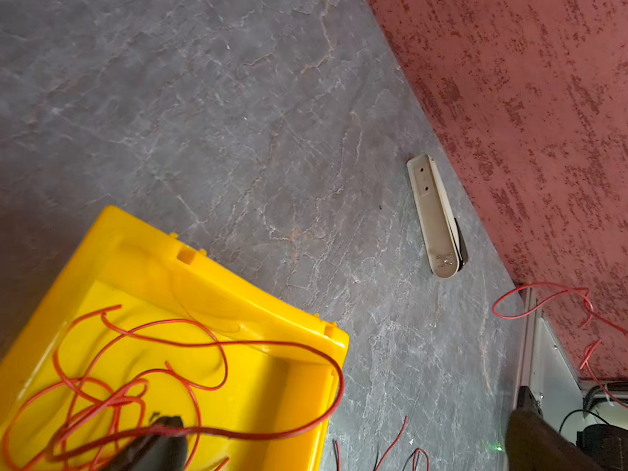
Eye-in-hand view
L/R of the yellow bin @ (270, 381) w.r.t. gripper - Left
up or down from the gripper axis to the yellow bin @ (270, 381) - Down
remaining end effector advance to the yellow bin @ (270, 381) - 11 cm
